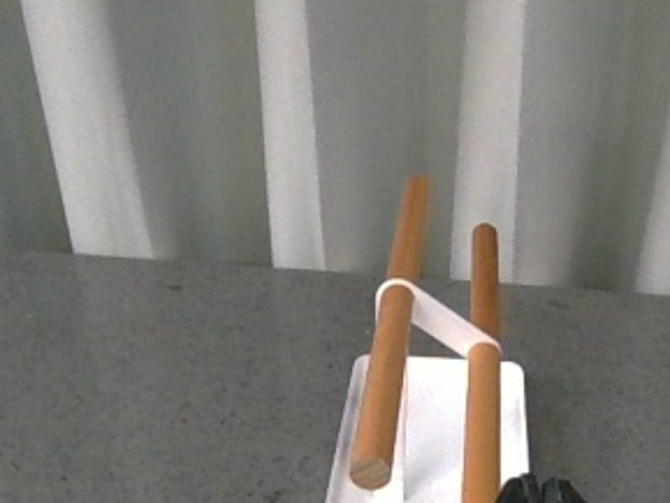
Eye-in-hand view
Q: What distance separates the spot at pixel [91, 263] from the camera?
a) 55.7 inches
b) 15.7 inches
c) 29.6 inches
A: c
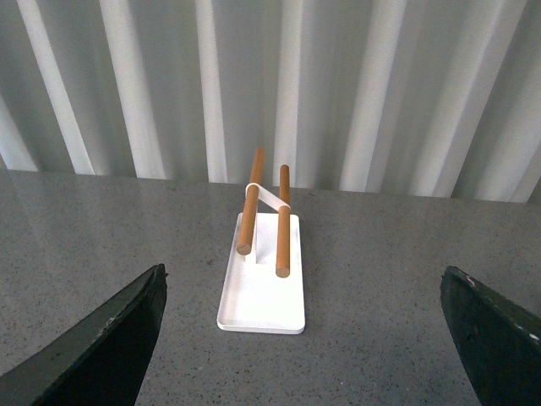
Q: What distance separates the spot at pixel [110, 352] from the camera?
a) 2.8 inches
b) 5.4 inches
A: a
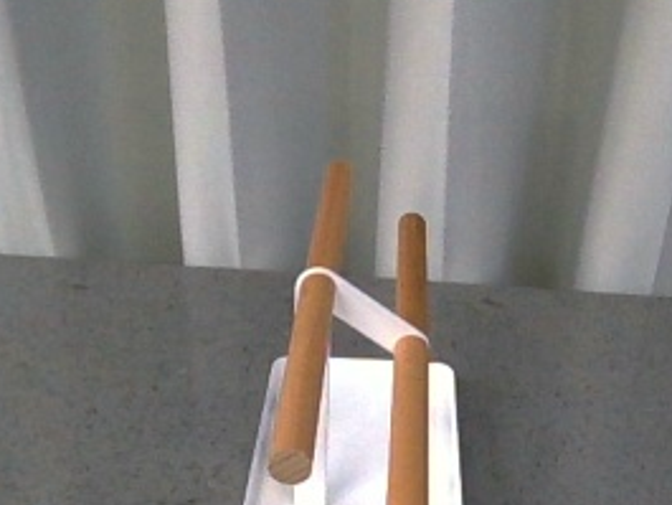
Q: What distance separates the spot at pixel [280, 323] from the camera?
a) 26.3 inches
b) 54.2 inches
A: a
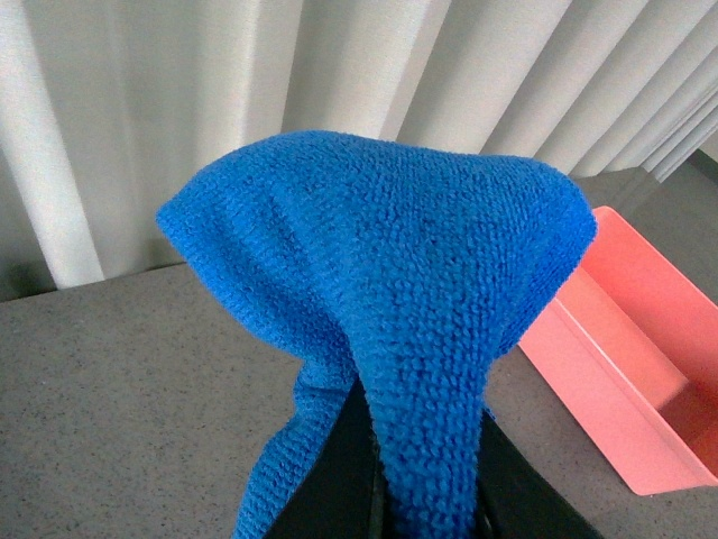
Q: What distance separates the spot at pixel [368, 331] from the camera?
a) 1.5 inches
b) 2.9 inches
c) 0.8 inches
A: b
